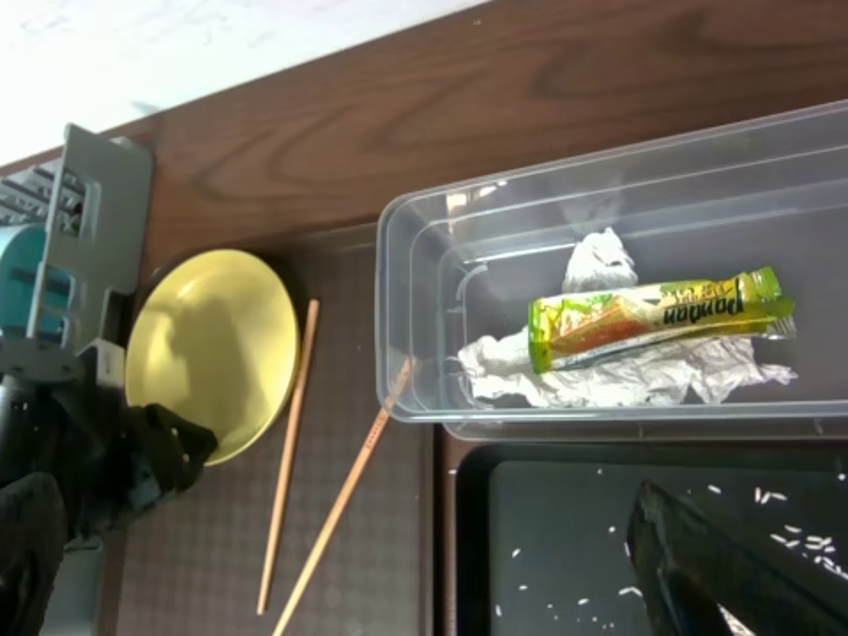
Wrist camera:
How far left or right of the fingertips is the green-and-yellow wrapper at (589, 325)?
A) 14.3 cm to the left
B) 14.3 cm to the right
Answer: B
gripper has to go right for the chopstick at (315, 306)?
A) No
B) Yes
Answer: A
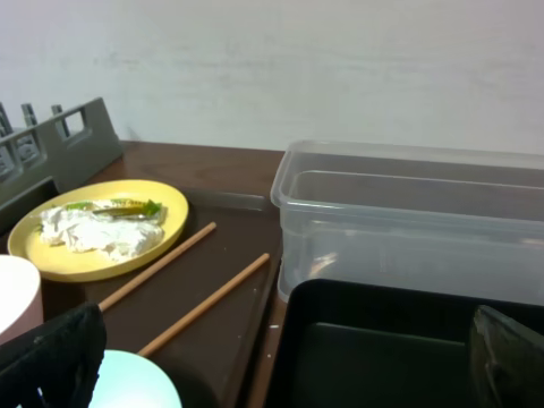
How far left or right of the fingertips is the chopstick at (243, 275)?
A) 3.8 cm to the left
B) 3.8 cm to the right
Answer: A
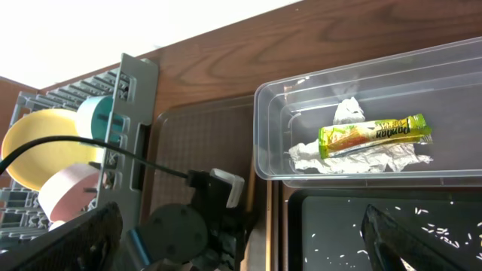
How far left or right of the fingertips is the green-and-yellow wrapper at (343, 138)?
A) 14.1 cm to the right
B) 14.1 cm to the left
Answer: A
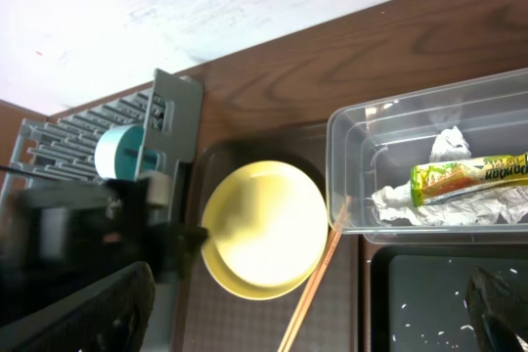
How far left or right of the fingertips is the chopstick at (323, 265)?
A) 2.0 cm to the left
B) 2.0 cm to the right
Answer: B
